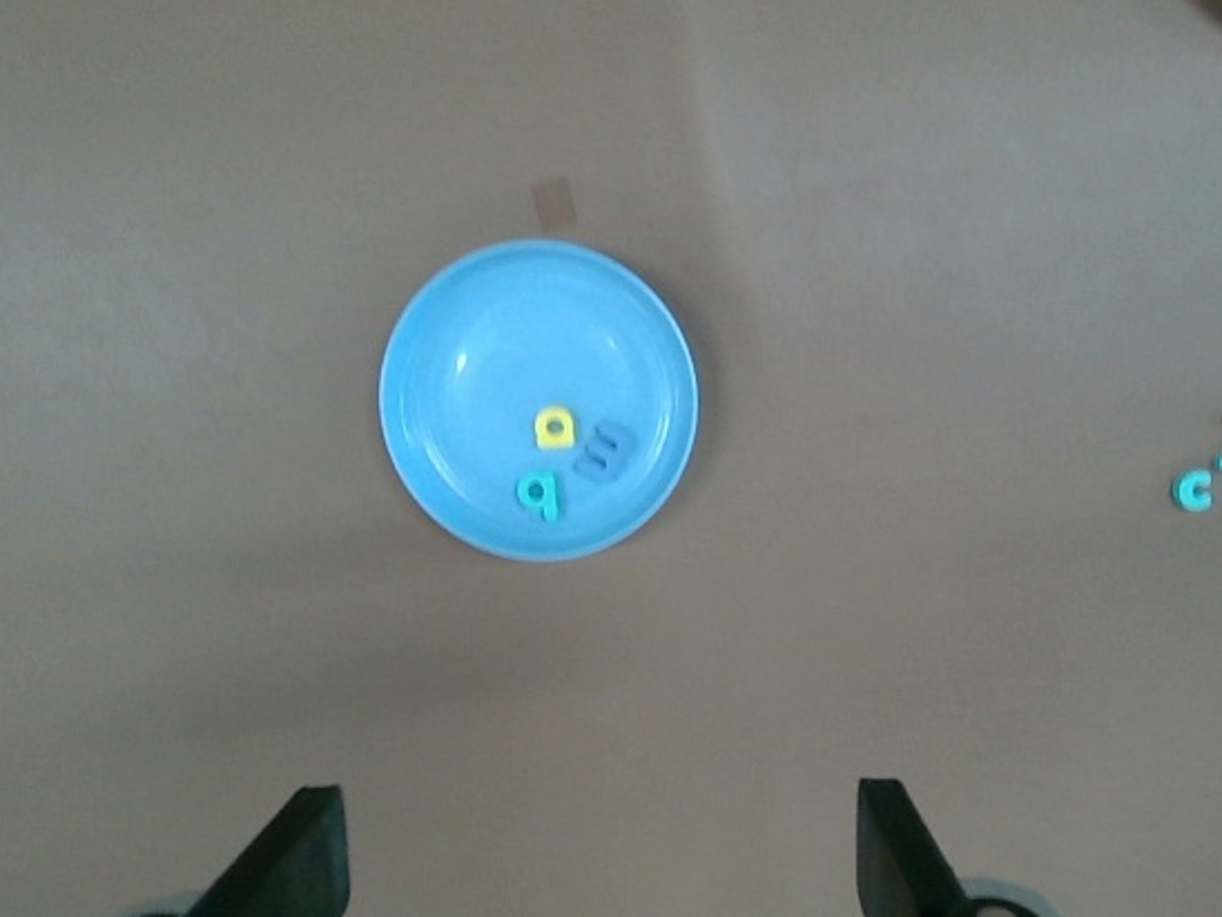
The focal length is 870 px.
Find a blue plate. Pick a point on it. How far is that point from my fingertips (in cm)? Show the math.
Where the fingertips would meet: at (606, 798), depth: about 16.4 cm
Blue plate: at (442, 362), depth: about 54.8 cm
Forward = object depth - fingertip depth = 54.8 - 16.4 = 38.4 cm
Right of the fingertips: about -12.8 cm
Down from the fingertips: about -13.1 cm
Straight-line distance = sqrt(forward^2 + right^2 + down^2) = sqrt(38.4^2 + (-12.8)^2 + (-13.1)^2) = 42.5 cm
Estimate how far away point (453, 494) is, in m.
0.560
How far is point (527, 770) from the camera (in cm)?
60.2
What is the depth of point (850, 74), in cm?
53.2
